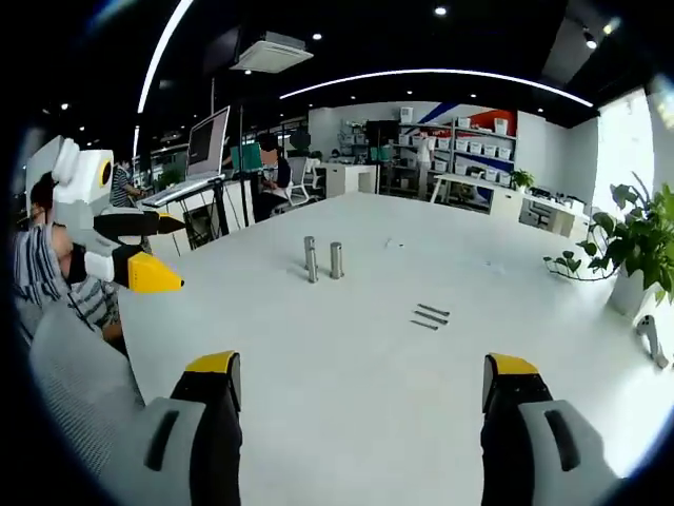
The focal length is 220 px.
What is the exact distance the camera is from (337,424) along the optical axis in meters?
0.162

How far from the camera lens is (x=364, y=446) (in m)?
0.142

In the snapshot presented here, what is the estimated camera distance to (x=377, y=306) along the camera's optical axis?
12.26 inches

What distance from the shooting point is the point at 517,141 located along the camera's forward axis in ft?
10.565

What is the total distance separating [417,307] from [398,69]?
5.007 meters

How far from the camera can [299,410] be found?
0.562 feet

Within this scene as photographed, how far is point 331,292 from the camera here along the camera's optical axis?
335 millimetres

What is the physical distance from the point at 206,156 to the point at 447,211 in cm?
88.2

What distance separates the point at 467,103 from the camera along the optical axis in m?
3.418

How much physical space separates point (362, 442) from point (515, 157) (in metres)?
5.237

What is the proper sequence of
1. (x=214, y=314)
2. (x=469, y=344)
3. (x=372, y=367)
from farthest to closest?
1. (x=214, y=314)
2. (x=469, y=344)
3. (x=372, y=367)

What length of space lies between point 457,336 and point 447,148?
469.6 centimetres

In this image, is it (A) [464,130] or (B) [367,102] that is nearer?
(A) [464,130]

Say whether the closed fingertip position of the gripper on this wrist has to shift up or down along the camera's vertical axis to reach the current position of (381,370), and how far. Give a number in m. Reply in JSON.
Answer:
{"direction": "down", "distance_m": 0.059}

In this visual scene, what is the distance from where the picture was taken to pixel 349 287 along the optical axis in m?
0.349

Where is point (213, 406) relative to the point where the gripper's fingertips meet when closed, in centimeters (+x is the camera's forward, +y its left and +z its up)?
(-8.2, 4.3, 2.0)

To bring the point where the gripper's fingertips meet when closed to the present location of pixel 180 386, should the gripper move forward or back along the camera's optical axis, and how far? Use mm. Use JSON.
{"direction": "back", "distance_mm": 79}

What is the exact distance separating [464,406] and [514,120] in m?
5.428

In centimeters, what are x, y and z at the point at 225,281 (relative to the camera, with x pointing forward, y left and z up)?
(34.1, 21.6, -4.1)

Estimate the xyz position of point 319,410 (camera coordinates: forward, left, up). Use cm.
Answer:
(17.3, 3.0, -14.3)

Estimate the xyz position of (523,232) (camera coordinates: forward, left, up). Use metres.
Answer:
(0.653, -0.653, 0.098)

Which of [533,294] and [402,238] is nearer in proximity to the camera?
[533,294]

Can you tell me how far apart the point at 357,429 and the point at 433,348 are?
0.135 m

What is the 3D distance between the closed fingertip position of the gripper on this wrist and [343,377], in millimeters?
105

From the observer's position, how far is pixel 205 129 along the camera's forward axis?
568mm

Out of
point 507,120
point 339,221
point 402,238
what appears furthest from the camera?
point 507,120

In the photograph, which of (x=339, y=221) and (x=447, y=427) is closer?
(x=447, y=427)
